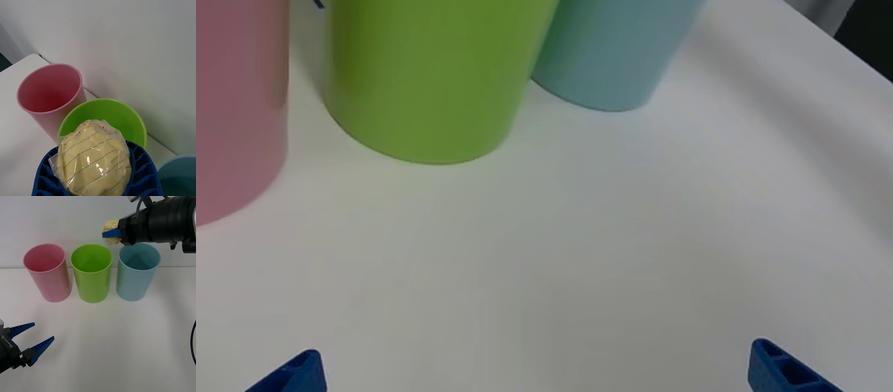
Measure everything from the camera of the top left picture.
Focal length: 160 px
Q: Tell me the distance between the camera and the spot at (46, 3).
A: 48.4 centimeters
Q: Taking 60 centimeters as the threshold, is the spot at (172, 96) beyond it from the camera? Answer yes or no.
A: No
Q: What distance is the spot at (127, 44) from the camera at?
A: 34.1 centimeters
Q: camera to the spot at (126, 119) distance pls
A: 35.3 centimeters
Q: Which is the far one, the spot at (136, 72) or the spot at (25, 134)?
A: The spot at (25, 134)
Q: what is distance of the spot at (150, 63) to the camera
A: 32.6 centimeters
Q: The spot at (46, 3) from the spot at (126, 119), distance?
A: 42.7 centimeters
